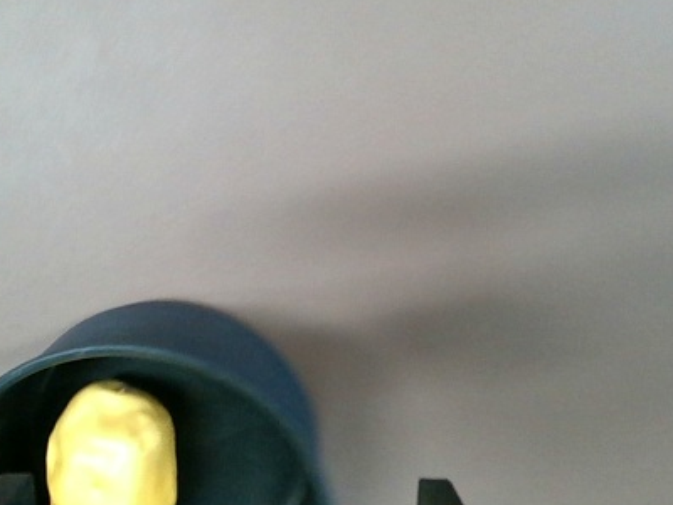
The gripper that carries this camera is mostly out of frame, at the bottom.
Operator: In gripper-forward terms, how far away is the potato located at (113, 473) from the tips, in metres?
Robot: 0.117
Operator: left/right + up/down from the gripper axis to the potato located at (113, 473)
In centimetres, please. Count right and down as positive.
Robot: [-5.9, 4.9]
